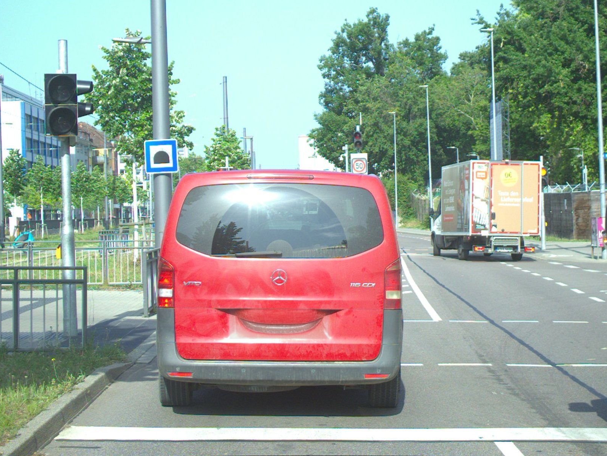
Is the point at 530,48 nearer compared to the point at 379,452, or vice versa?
the point at 379,452

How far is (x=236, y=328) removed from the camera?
9.12 m

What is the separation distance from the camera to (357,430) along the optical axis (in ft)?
30.4

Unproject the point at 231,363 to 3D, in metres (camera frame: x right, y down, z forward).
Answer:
(-0.51, 0.94, 9.07)

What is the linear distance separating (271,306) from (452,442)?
1.55 metres

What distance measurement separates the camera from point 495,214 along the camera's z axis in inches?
1521

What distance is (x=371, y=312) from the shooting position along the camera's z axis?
357 inches

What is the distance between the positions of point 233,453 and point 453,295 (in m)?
15.1

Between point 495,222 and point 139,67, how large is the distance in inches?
465

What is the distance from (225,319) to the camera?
9.08 m

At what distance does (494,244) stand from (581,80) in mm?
31435

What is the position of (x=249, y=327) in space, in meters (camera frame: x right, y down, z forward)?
(-0.37, 0.68, 8.95)

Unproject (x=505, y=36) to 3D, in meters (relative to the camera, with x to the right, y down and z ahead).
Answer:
(11.71, -10.97, 75.08)

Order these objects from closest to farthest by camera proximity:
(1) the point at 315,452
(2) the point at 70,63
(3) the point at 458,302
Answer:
(1) the point at 315,452, (2) the point at 70,63, (3) the point at 458,302

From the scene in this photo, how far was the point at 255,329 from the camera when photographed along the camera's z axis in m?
9.29

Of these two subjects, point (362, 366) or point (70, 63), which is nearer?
point (362, 366)

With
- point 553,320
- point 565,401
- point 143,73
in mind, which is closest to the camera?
point 565,401

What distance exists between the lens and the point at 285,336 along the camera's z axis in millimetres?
9383

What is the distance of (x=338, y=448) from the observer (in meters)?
8.61

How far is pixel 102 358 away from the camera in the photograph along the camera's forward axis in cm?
1219

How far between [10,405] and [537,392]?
177 inches

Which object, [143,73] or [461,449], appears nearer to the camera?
[461,449]

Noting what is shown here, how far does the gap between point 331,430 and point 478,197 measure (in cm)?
3009
